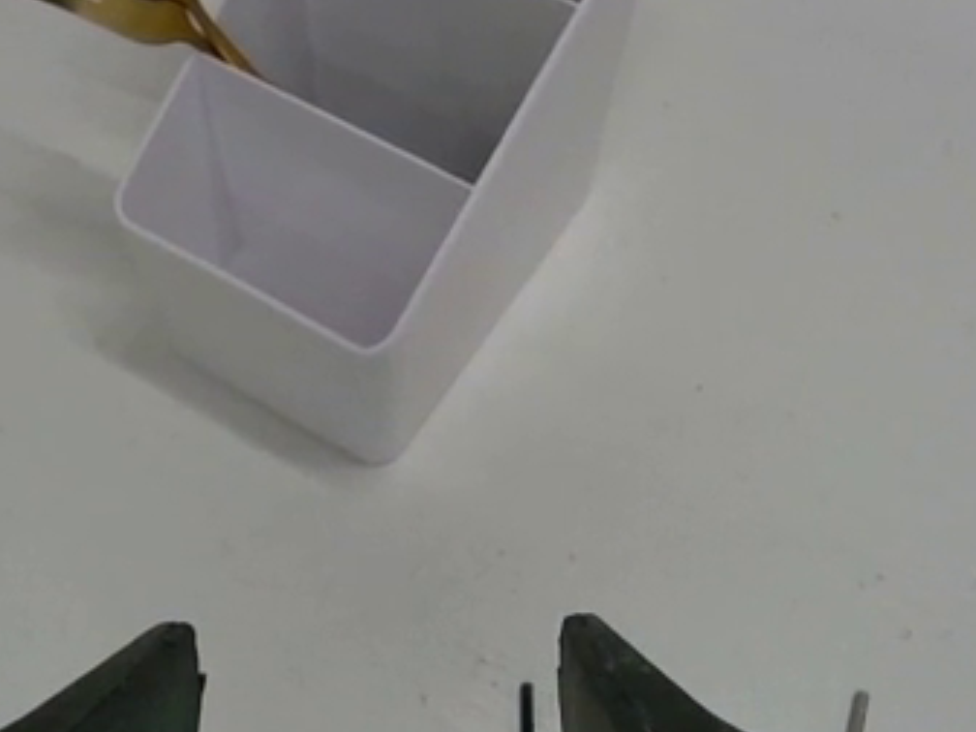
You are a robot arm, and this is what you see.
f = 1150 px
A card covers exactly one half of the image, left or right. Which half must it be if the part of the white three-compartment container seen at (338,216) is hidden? Left
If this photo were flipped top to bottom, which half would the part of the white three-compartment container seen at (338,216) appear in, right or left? Left
